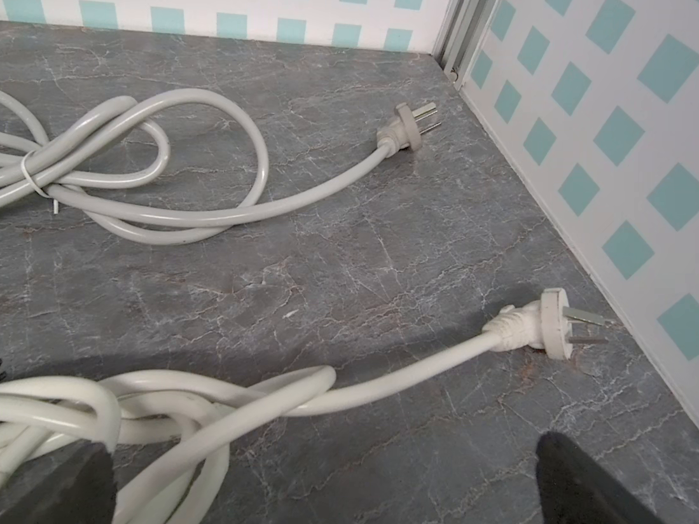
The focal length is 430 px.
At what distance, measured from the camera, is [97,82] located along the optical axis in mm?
295

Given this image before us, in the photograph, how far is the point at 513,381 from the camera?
0.223 m

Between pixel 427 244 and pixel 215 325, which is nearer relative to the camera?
pixel 215 325

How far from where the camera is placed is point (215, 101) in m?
0.224

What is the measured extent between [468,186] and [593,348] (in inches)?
4.94

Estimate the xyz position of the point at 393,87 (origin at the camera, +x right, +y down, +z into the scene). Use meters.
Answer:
(0.039, -0.150, 0.387)

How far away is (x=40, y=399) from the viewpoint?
146 millimetres

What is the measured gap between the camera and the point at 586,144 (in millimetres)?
348

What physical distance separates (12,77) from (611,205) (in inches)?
17.47

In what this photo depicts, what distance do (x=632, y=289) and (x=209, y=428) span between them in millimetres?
309

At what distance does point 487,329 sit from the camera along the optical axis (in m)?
0.215

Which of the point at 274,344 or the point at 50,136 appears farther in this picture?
the point at 50,136

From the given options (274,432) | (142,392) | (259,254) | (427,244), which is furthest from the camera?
(427,244)

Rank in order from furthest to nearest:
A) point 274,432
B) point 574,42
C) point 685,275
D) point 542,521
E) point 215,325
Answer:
point 574,42, point 685,275, point 215,325, point 274,432, point 542,521

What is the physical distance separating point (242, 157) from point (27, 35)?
21.3cm

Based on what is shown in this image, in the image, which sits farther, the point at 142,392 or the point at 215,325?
the point at 215,325

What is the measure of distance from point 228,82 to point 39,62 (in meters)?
0.139

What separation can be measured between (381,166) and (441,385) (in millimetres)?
151

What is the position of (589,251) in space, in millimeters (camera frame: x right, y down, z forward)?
(187, -9, 352)

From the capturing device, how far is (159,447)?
0.533 feet

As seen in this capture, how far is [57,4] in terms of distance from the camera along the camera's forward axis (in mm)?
360

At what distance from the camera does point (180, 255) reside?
0.220 m

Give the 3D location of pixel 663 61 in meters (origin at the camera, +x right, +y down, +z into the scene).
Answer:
(0.204, -0.123, 0.288)
